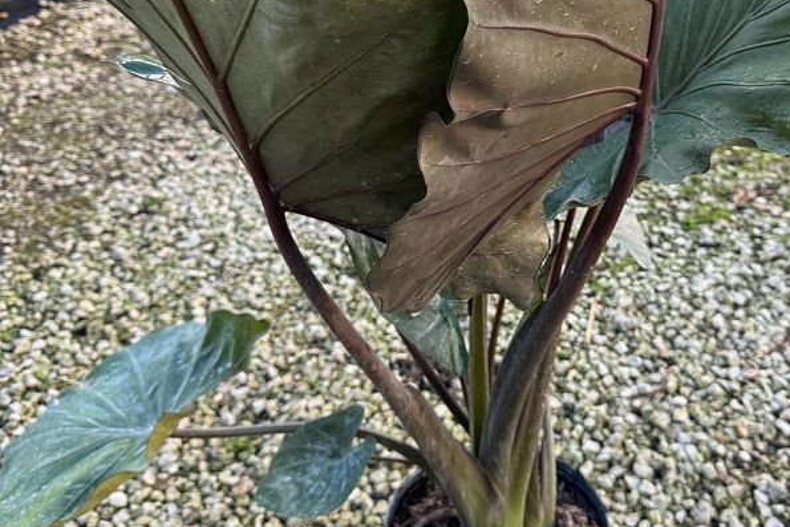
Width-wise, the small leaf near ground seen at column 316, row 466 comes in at 0.09 metres.
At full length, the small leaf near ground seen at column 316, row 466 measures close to 0.14 metres.
